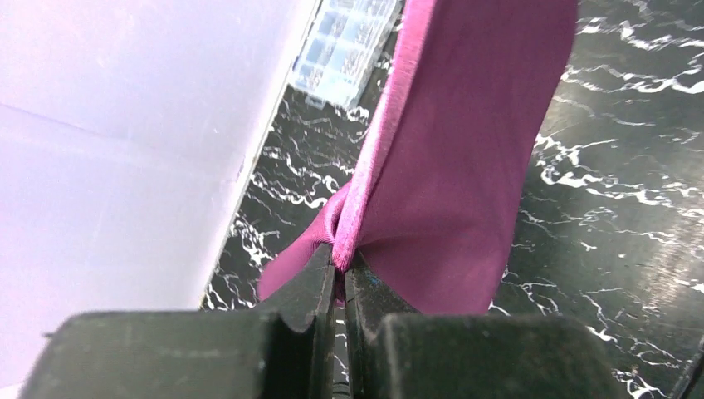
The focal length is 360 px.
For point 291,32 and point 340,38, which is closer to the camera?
point 340,38

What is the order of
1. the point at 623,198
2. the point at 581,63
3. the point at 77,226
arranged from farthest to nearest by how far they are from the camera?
the point at 77,226 > the point at 581,63 > the point at 623,198

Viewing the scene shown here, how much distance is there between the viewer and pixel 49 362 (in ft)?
0.102

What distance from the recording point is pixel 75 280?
1.851 ft

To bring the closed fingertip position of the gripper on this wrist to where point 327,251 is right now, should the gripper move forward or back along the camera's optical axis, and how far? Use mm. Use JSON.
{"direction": "back", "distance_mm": 24}

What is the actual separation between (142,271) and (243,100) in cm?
36.6

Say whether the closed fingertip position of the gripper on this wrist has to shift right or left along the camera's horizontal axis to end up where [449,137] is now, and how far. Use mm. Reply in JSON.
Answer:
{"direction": "right", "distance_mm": 44}

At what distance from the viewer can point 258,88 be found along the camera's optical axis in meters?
0.696

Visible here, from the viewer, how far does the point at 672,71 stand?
41.8cm

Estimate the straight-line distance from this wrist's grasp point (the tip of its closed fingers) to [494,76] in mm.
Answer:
100

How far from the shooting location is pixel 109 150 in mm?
530

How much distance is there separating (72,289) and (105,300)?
61mm

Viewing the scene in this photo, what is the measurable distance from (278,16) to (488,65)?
61.9 centimetres

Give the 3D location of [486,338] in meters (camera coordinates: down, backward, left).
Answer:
(0.012, -0.032, -0.013)

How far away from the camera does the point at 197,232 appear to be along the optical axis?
71.6cm

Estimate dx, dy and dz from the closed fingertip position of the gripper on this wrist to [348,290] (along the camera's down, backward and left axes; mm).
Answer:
(6, 54, -3)

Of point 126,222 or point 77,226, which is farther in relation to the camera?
point 126,222

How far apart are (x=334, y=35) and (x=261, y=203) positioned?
340 millimetres

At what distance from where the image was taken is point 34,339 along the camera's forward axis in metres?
0.548

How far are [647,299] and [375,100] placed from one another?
45.7 centimetres

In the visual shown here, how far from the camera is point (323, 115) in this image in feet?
2.162

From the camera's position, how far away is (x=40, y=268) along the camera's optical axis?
1.699 feet

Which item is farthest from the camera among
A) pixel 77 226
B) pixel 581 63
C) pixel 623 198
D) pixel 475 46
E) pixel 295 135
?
pixel 295 135

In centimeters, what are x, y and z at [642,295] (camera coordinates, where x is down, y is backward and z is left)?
(10.7, -41.1, -34.4)

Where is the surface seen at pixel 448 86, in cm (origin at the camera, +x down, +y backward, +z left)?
(-4.5, -13.7, -3.9)

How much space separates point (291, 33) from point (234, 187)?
1.075 feet

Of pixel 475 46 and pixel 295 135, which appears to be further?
pixel 295 135
